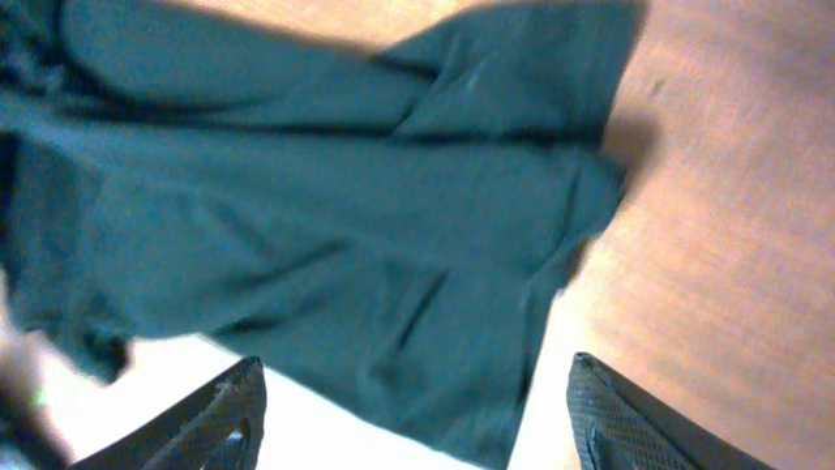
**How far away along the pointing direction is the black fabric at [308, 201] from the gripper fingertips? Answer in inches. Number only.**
7.7

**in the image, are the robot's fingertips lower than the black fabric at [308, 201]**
yes

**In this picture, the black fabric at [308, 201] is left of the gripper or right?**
left

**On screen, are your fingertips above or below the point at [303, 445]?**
above

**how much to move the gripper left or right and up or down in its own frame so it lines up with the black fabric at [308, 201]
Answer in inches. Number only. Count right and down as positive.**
-2.8, 1.1

